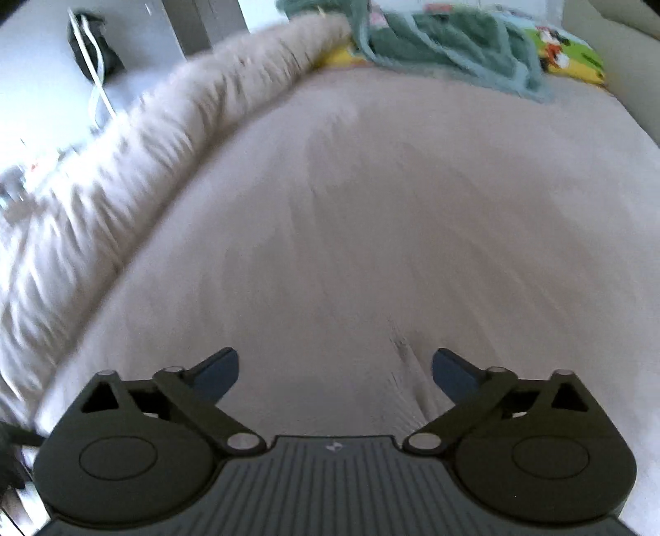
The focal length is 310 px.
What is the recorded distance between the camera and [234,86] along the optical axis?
52.2 centimetres

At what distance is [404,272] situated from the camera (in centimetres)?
27.6

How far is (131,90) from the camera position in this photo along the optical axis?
176.0 centimetres

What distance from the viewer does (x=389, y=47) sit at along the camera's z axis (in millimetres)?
684

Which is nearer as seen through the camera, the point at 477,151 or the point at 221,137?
the point at 477,151

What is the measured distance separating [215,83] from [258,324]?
504 mm

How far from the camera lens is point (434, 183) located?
1.113 feet

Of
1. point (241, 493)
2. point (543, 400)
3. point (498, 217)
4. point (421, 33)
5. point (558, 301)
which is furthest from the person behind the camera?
point (421, 33)

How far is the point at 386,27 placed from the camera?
2.180 feet

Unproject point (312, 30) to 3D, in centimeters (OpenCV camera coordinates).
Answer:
(-6.7, -70.8, 64.7)

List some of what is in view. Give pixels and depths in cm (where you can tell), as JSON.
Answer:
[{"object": "colourful cartoon pillow", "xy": [569, 54]}, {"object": "rolled beige duvet", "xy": [144, 136], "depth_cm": 39.5}, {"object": "green blanket", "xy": [446, 45], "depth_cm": 58.5}, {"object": "pale bed sheet", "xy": [371, 198], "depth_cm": 34.5}]

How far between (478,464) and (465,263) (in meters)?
0.244

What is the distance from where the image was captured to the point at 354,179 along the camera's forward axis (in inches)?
14.70

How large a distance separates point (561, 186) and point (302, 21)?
82.4 cm

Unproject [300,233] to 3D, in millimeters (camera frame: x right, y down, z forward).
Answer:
(-40, -50, 333)

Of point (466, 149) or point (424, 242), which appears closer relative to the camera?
point (424, 242)

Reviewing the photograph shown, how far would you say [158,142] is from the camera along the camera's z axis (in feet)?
1.305

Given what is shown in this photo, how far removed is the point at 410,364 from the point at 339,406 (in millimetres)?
63
